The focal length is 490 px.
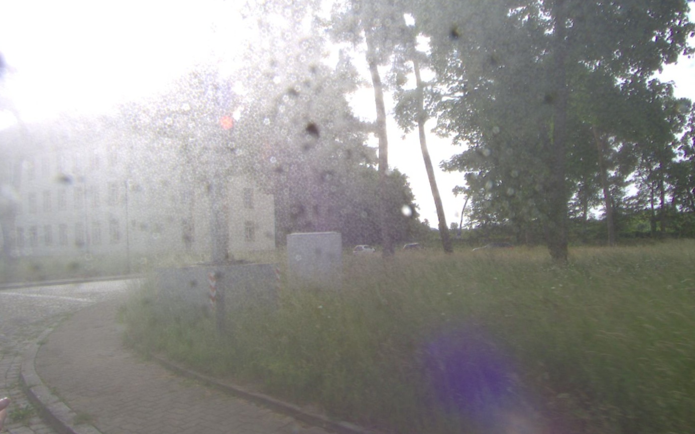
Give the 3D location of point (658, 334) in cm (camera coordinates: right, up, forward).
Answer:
(196, -71, 299)

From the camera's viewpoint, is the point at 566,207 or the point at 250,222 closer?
the point at 566,207

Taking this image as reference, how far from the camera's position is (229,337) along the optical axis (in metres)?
5.94

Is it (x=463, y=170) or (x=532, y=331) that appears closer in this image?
(x=532, y=331)

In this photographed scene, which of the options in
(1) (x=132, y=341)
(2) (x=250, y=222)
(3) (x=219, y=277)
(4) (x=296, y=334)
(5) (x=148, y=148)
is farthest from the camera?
(2) (x=250, y=222)

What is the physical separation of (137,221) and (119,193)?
145 inches

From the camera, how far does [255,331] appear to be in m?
6.26

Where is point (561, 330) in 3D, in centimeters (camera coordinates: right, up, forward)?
(160, -82, 358)

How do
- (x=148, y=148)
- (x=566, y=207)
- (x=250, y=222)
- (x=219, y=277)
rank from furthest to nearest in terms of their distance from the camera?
(x=250, y=222) > (x=148, y=148) > (x=566, y=207) > (x=219, y=277)

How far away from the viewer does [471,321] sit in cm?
491

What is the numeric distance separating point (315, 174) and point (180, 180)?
128 ft

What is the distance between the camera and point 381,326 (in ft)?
15.2

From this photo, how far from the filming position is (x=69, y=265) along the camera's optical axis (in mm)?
26733

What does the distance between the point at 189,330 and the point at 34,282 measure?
800 inches

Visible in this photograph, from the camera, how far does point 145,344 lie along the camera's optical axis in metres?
6.94

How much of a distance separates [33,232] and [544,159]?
5775 cm

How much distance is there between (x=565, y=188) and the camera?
16.7 metres

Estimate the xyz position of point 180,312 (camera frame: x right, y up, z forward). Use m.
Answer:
(-2.46, -1.37, 7.30)

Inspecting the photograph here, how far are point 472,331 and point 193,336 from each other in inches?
139

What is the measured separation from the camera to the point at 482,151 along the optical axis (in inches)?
695

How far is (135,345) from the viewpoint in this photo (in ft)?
23.5

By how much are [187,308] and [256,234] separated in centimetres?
5001

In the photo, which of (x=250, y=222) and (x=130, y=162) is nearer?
(x=130, y=162)
